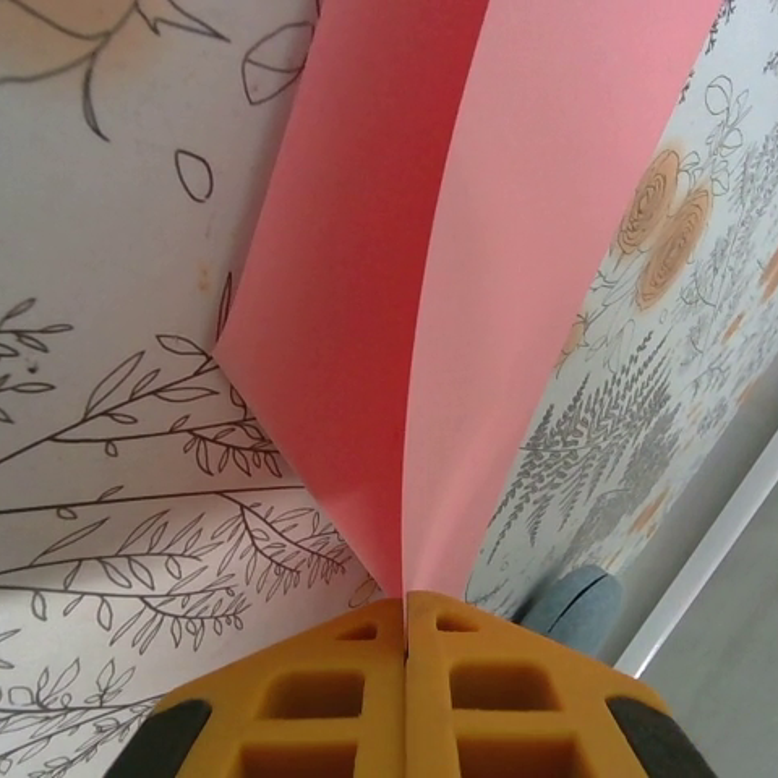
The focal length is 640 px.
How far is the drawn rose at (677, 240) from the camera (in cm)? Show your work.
Real size ~ 4.0 cm
Edges: (644, 308), (705, 185)
Size in the image = sqrt((705 - 644)**2 + (308 - 185)**2) = 137 px
Distance = focal length * real size / size in the image = 640 * 4.0 / 137 = 18.7 cm
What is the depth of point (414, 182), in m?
0.061
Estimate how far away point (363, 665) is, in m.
0.070
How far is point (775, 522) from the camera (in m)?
0.619
